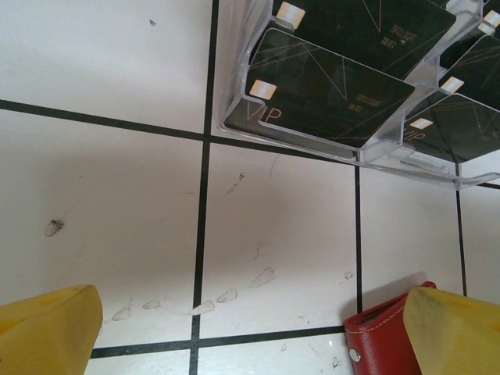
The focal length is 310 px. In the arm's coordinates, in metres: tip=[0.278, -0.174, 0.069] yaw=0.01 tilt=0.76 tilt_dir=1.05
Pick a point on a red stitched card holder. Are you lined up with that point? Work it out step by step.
Red stitched card holder: pixel (380, 351)
Where the gripper would land if it went straight down: (197, 280)
Gap right in the image ~ 0.098 m
Gap up in the image ~ -0.040 m
Image right, in the arm's axes = (cos(yaw), sin(yaw)) = (cos(0.01), sin(0.01)) = (1.000, 0.010)
Image up, in the arm's axes = (-sin(yaw), cos(yaw)) = (-0.010, 1.000)
Move = gap right * image right + gap up * image up = 0.098 * (1.000, 0.010) + (-0.040) * (-0.010, 1.000) = (0.098, -0.039) m
New position = tip + move = (0.278, -0.174) + (0.098, -0.039) = (0.376, -0.213) m
Length of the move = sqrt(0.098**2 + (-0.039)**2) = 0.105 m
Lined up (within 0.02 m)? 0.105 >= 0.02, so no
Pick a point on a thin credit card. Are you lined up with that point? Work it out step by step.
Thin credit card: pixel (326, 97)
Where the gripper would land if it went straight down: (197, 280)
Gap right in the image ~ 0.053 m
Gap up in the image ~ 0.089 m
Image right, in the arm's axes = (cos(yaw), sin(yaw)) = (cos(0.01), sin(0.01)) = (1.000, 0.010)
Image up, in the arm's axes = (-sin(yaw), cos(yaw)) = (-0.010, 1.000)
Move = gap right * image right + gap up * image up = 0.053 * (1.000, 0.010) + 0.089 * (-0.010, 1.000) = (0.052, 0.090) m
New position = tip + move = (0.278, -0.174) + (0.052, 0.090) = (0.330, -0.084) m
Length of the move = sqrt(0.052**2 + 0.090**2) = 0.104 m
Lined up (within 0.02 m)? 0.104 >= 0.02, so no
